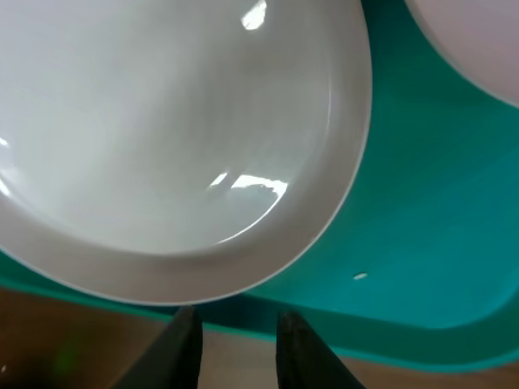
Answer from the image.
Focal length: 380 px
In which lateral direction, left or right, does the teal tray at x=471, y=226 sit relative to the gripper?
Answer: Right.
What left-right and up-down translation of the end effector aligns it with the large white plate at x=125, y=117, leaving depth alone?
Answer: 4.5 centimeters left, then 3.1 centimeters up.
